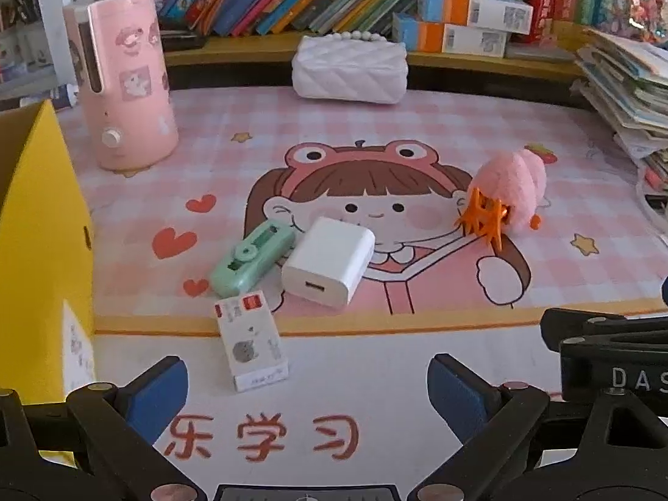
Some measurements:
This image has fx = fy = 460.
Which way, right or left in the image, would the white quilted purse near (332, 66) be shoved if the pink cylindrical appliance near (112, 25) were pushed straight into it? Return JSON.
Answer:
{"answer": "right"}
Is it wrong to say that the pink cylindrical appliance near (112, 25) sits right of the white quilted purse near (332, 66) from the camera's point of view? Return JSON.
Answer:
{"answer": "yes"}
